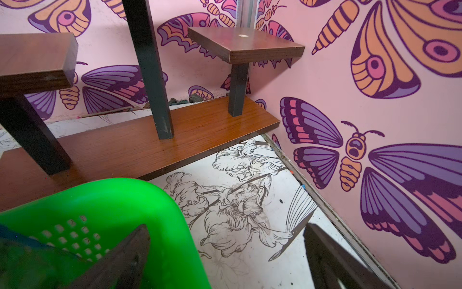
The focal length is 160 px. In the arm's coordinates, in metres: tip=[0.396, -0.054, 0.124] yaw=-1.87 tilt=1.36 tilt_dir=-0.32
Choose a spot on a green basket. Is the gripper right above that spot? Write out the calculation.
Green basket: pixel (85, 218)
Where the gripper would land: (219, 287)
Gap right in the picture ≈ -0.114 m
Gap up in the picture ≈ 0.023 m
Picture right, in the arm's axes = (cos(yaw), sin(yaw)) = (cos(-1.87), sin(-1.87)) = (-0.295, -0.956)
Picture up, in the arm's axes = (-sin(yaw), cos(yaw)) = (0.956, -0.295)
Move = gap right × picture right + gap up × picture up = -0.114 × (-0.295, -0.956) + 0.023 × (0.956, -0.295) = (0.056, 0.102) m
Goal = tip + move = (0.396, -0.054) + (0.056, 0.102) = (0.452, 0.048) m
Distance to move = √(0.056² + 0.102²) = 0.116 m
Lined up (within 0.02 m)? 0.116 ≥ 0.02, so no
